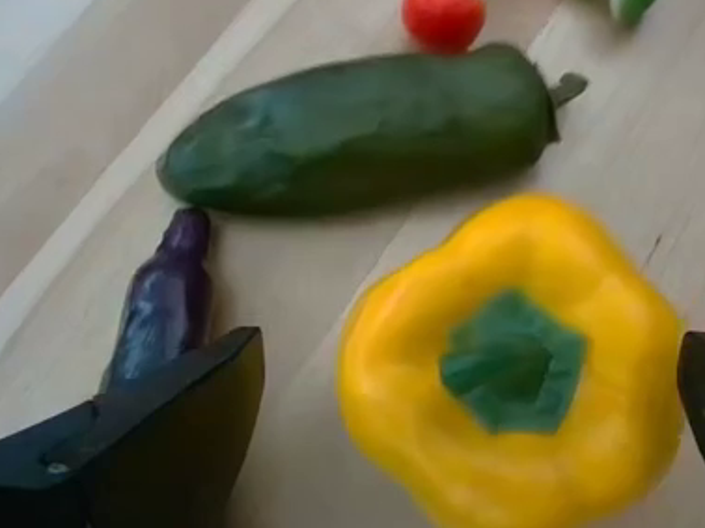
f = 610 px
Direction in the image for moving the yellow pepper to the dark green cucumber? Answer up or down. -> up
Which horizontal direction does the dark green cucumber take toward the small purple eggplant in this image, right or left? -> left
versus the yellow pepper, is the dark green cucumber farther or closer in camera depth? -> farther
